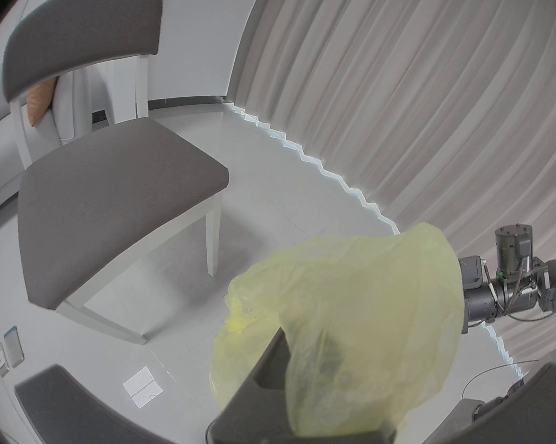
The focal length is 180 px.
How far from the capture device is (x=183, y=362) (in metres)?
0.42

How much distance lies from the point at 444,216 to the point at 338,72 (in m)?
1.29

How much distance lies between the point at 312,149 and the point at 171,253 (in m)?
1.27

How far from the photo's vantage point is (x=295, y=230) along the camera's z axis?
898mm

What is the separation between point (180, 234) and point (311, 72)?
1434 millimetres

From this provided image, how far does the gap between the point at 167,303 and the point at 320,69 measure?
64.77 inches

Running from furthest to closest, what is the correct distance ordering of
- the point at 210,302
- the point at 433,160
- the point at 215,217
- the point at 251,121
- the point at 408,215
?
the point at 251,121 → the point at 408,215 → the point at 433,160 → the point at 210,302 → the point at 215,217

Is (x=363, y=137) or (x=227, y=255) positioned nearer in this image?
(x=227, y=255)

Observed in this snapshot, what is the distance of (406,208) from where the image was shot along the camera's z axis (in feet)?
3.67

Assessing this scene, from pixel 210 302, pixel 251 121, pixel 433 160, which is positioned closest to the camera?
pixel 210 302

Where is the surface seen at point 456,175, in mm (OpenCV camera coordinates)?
(1108, -303, 780)

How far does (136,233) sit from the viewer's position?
20.4cm

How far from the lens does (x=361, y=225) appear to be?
1107 mm

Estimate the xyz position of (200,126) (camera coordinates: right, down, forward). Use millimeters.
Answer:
(-642, -779, 1319)

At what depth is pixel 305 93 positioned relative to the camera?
47.83 inches

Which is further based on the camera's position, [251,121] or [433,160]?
[251,121]

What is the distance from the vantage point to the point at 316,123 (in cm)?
128.6

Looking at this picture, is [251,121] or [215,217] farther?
[251,121]

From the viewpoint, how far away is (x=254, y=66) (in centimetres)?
138.0

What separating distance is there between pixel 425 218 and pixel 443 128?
0.64m

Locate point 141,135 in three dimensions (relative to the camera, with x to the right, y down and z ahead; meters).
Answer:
(-0.310, -0.194, 0.329)

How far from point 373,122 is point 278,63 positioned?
0.94 metres

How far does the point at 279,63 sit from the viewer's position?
1204 millimetres
